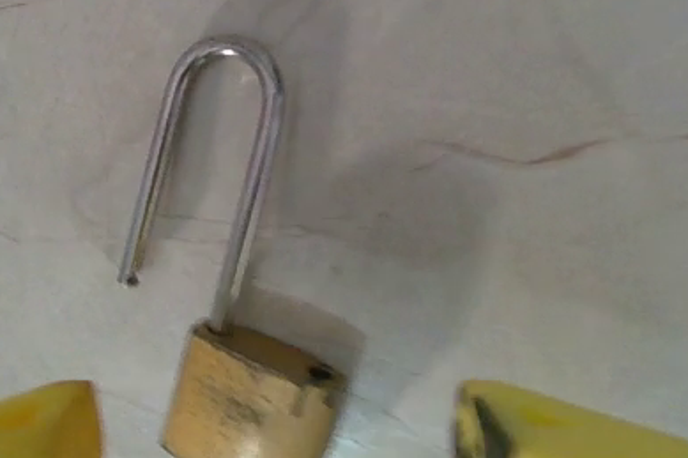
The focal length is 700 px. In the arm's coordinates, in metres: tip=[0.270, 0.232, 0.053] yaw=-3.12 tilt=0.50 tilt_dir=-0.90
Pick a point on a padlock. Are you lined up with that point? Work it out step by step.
Padlock: at (255, 405)
Where the gripper would land: (340, 329)
Gap right in the image ~ -0.011 m
Gap up in the image ~ -0.010 m
Image right, in the arm's axes = (cos(yaw), sin(yaw)) = (cos(-3.12), sin(-3.12)) = (-1.000, -0.022)
Image up, in the arm's axes = (-sin(yaw), cos(yaw)) = (0.022, -1.000)
Move = gap right * image right + gap up * image up = -0.011 * (-1.000, -0.022) + (-0.010) * (0.022, -1.000) = (0.011, 0.010) m
Target = tip + move = (0.270, 0.232) + (0.011, 0.010) = (0.281, 0.242) m
Distance to move = sqrt(0.011**2 + 0.010**2) = 0.015 m
Lined up (within 0.02 m)? 0.015 < 0.02, so yes
